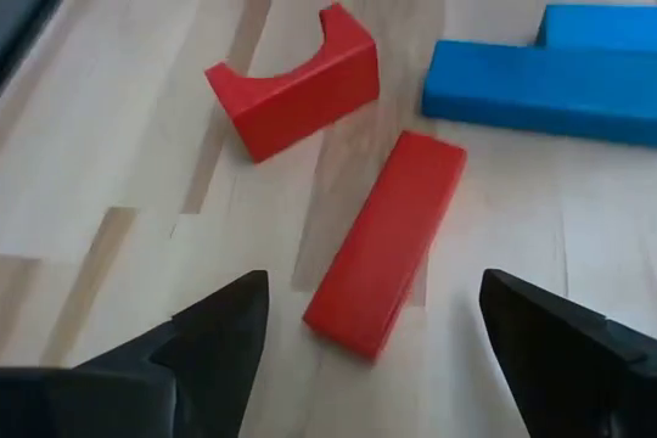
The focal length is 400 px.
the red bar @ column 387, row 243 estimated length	76 mm.
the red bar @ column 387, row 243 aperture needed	25 mm.
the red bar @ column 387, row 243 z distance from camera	125 mm.
